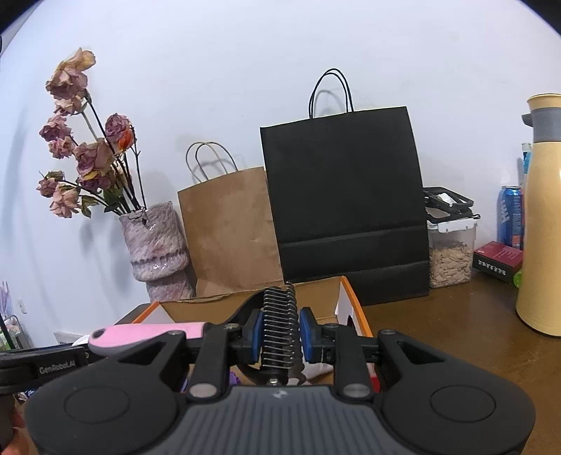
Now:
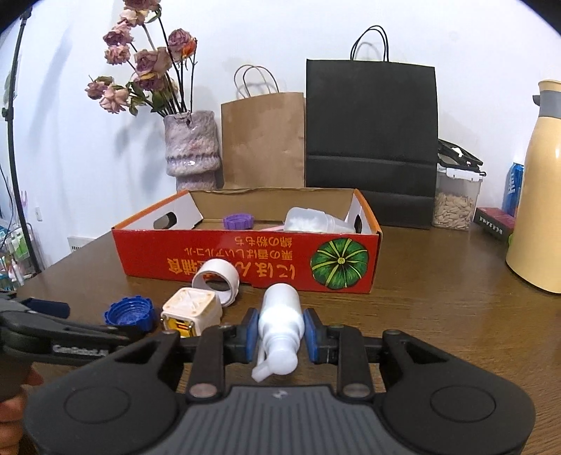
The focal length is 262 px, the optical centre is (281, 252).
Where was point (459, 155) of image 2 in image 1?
[450, 204]
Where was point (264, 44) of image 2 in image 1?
[213, 114]
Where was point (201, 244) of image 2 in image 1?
hidden
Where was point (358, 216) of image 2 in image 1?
[349, 316]
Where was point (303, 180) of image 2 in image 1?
[280, 269]
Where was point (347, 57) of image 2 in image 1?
[306, 114]
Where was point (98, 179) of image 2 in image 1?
[72, 276]
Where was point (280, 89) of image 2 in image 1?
[238, 165]
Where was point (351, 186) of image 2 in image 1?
[335, 271]
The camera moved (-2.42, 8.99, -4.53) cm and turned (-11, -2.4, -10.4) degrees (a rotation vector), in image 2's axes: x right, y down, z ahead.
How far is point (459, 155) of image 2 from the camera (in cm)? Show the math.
Match in image 1: (450, 204)
Lens distortion: too large to triangulate
Depth by eye ≈ 38.4 cm
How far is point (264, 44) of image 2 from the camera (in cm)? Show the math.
Match in image 1: (213, 114)
Lens distortion: too large to triangulate
Depth by eye ≈ 48.1 cm
